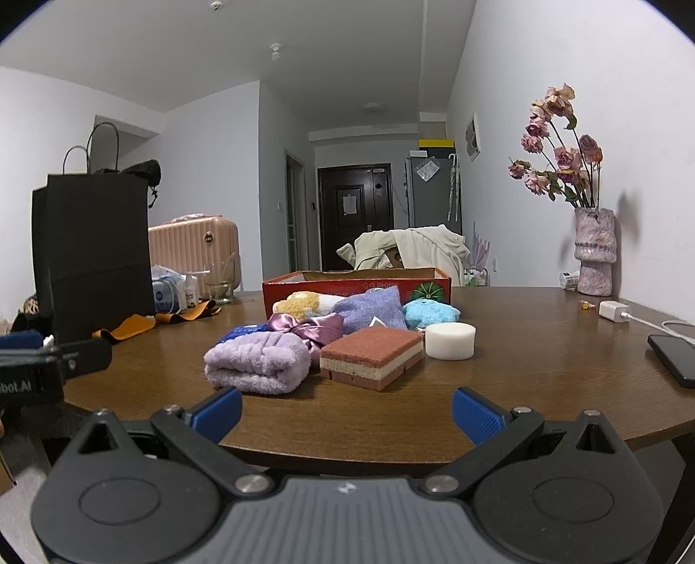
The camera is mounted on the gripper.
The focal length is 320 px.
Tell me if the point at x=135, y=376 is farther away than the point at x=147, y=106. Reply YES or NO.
NO.
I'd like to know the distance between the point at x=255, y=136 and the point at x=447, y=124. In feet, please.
7.4
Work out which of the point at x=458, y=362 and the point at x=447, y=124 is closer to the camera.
point at x=458, y=362
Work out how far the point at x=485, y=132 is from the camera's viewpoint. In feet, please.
6.2
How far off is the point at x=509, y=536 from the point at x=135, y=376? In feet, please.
1.4
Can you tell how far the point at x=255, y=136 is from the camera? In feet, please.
9.2
